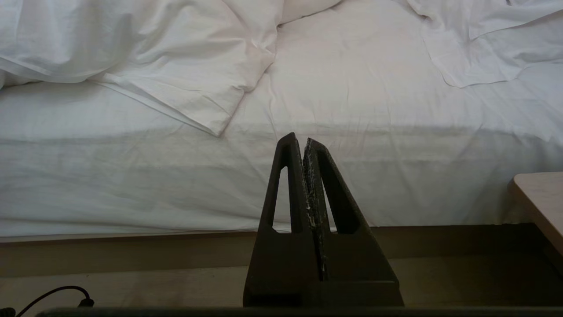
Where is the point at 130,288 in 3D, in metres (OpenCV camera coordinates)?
(-0.408, 0.347, 0.762)

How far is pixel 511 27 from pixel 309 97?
345 millimetres

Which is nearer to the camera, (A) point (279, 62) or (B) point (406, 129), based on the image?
(B) point (406, 129)

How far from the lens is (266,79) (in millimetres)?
449

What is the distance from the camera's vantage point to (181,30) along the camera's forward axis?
436 mm

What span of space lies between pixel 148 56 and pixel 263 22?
0.195 m

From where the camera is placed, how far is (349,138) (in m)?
0.415

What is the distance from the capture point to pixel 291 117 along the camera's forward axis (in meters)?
0.412

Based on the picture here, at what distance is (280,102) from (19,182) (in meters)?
0.432

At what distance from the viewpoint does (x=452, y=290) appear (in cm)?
77.4

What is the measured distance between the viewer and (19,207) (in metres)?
0.475

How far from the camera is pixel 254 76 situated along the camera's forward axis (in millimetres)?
430

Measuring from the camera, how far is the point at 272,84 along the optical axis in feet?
1.461

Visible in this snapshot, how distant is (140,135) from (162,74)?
0.326 ft

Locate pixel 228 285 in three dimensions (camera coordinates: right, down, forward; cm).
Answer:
(-14.3, 33.8, 76.4)

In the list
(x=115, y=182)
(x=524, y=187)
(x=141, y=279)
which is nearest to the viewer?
(x=524, y=187)

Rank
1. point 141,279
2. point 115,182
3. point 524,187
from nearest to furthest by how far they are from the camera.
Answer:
point 524,187 < point 115,182 < point 141,279

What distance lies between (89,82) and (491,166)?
652 mm

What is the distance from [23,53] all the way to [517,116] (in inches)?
26.80

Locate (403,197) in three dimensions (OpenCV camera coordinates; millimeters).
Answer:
(205, 63, 479)

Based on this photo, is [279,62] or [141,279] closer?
[279,62]

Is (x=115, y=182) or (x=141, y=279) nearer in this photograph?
(x=115, y=182)

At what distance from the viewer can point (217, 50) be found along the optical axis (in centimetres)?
44.2
